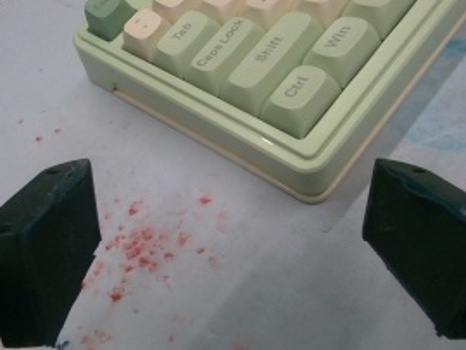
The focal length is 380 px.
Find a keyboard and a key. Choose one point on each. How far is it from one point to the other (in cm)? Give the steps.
Keyboard: at (280, 78), depth ≈ 12.8 cm
Key: at (346, 47), depth ≈ 12.1 cm
Difference in the image plane ≈ 2.1 cm
Depth difference = 12.8 - 12.1 = 0.7 cm
Straight-line distance = sqrt(difference in the image plane^2 + depth difference^2) = sqrt(2.1^2 + 0.7^2) = 2.2 cm
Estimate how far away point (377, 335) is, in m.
0.109
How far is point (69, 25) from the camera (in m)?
0.242
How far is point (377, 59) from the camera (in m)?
0.124
